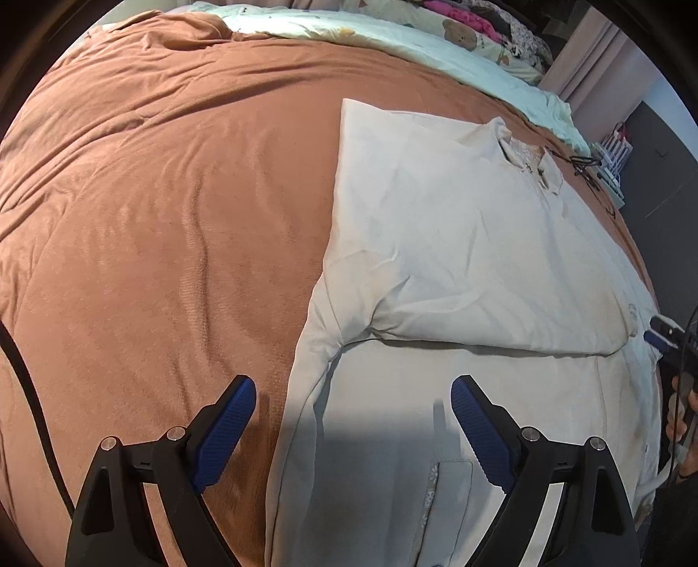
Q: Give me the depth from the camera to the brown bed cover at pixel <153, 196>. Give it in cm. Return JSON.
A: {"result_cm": 15.8}
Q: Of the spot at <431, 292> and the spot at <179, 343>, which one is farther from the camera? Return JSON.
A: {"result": "spot at <431, 292>"}
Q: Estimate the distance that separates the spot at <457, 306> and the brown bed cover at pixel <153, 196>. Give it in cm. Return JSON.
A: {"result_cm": 24.0}
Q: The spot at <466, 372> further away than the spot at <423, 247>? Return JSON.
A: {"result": false}
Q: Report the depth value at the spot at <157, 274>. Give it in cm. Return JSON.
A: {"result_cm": 13.7}
